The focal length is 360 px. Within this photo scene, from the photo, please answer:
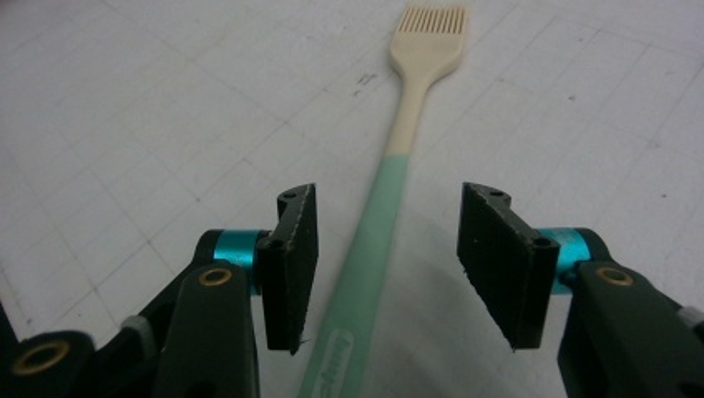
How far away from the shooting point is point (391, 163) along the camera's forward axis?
132 millimetres

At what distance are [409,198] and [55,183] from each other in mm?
156

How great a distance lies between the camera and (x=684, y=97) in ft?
0.426

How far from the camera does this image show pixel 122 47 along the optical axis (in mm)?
209

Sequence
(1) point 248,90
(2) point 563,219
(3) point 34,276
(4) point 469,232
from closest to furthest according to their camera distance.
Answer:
(4) point 469,232 < (2) point 563,219 < (3) point 34,276 < (1) point 248,90

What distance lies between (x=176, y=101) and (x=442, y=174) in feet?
0.432

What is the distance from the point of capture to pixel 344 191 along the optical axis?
0.435 feet

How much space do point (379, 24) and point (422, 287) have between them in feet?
0.443

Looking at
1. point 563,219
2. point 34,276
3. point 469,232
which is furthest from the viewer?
point 34,276

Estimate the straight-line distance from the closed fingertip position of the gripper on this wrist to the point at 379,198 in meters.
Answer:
0.015

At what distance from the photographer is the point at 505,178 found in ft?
0.409

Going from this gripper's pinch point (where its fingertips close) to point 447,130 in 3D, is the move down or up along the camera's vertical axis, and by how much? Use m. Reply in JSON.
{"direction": "up", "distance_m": 0.033}

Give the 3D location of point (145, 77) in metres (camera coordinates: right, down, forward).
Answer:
(-0.109, -0.064, 0.190)

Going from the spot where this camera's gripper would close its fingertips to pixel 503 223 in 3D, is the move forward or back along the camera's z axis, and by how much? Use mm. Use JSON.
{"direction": "back", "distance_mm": 37}

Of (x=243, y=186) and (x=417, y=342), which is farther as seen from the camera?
(x=243, y=186)

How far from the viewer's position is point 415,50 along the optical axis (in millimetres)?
158

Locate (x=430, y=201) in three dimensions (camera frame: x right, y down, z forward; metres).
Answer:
(0.027, 0.001, 0.125)

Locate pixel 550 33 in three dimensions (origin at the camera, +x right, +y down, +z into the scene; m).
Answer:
(0.088, -0.073, 0.158)

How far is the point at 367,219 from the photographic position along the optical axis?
0.404 feet

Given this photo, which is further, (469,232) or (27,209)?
(27,209)

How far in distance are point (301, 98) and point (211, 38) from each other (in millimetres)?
79

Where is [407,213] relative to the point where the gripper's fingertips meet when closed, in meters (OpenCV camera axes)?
(0.010, -0.002, 0.012)

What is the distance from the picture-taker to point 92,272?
132 mm

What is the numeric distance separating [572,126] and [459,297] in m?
0.078

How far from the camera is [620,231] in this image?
10.9 cm

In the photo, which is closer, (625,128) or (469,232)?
(469,232)

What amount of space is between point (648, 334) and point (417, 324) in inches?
2.41
